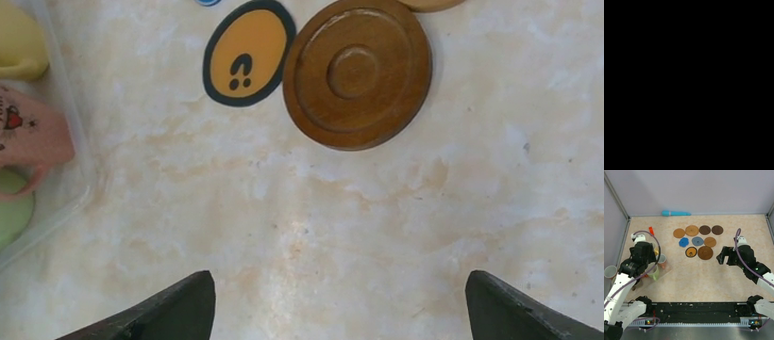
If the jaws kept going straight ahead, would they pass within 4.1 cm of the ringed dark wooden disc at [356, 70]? No.
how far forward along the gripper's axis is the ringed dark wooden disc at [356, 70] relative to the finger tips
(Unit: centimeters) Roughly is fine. About 21 cm.
